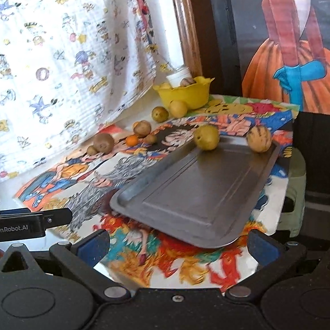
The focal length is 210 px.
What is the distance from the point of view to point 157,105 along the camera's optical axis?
817 mm

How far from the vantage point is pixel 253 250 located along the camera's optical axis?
10.5 cm

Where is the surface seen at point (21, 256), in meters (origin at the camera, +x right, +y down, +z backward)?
(-0.061, 0.037, -0.068)

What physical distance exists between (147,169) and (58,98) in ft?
0.97

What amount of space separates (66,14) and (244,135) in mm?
558

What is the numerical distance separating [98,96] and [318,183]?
44.60 inches

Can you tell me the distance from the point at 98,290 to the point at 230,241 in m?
0.19

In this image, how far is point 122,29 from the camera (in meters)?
0.59

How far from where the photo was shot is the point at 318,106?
0.77m

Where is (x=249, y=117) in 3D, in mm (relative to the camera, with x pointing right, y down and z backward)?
(221, -130, -524)

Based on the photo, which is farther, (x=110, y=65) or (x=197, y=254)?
(x=110, y=65)

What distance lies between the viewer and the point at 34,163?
44.1cm

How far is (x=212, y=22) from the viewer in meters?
0.82

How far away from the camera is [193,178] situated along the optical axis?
0.36 metres

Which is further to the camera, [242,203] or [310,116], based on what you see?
[310,116]

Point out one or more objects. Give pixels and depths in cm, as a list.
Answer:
- green stool (294, 194): 77.7 cm
- brown kiwi (103, 142): 50.9 cm
- grey metal tray (204, 188): 32.7 cm
- striped tan fruit (259, 139): 36.3 cm
- yellow bowl (184, 96): 66.2 cm
- yellow-green fruit (206, 137): 41.3 cm

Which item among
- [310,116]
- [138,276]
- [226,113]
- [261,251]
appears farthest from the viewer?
[310,116]

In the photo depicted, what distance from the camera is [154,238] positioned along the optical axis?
25.5cm
